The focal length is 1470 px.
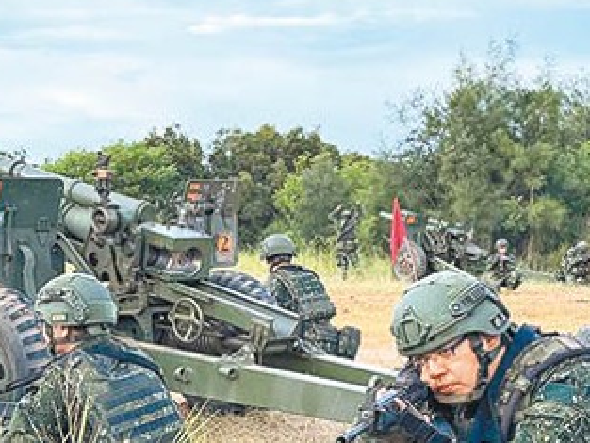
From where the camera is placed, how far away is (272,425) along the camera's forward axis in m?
9.67

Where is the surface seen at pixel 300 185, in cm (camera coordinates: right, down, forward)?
(14, -88, 3609)

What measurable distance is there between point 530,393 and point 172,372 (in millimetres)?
4682

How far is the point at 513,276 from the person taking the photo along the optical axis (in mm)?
21021

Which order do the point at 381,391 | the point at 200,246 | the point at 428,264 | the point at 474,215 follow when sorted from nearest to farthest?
the point at 381,391
the point at 200,246
the point at 428,264
the point at 474,215

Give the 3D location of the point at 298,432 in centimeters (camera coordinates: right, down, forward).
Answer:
(2, 136, 951)

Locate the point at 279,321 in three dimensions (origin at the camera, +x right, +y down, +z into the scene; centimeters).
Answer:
(-9, 57, 845)

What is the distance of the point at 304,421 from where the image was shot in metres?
10.0

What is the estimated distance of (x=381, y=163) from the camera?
1421 inches

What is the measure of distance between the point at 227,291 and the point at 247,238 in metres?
30.7

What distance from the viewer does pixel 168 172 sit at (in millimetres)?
32238

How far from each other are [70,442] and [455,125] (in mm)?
31171

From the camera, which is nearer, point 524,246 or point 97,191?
point 97,191

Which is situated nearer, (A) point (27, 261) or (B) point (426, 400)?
(B) point (426, 400)

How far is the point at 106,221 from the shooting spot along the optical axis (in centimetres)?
877

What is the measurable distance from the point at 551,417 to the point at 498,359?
27cm

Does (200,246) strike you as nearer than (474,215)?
Yes

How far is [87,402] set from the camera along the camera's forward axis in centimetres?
503

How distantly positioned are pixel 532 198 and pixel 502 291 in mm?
11699

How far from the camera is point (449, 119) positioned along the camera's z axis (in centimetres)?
3599

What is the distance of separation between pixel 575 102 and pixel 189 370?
42.5 meters

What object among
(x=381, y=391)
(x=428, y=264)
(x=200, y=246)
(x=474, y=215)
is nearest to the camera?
(x=381, y=391)

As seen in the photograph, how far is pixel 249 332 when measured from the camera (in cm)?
846
